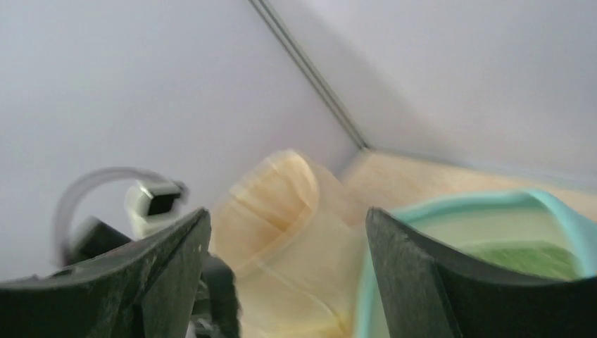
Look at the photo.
Operator: How far away does the spot at pixel <105, 114> sit from the point where this was shot?
Robot: About 26.8 in.
Operator: How far away does the spot at pixel <150, 68> sit from the point where this was shot?
Robot: 27.9 in or so.
Operator: Depth to the spot at pixel <39, 213>, please.
Robot: The camera is 26.0 in from the spot at pixel <39, 213>.
Operator: Work out which of the spot at pixel <48, 306> and the spot at pixel <77, 84> is closer to the camera.
Robot: The spot at pixel <48, 306> is nearer the lens.
Operator: What's the z-distance of the spot at pixel <363, 144> from the camera?
Robot: Looks like 41.2 in.
Operator: depth from camera for the spot at pixel <352, 146>
Robot: 41.5 in.
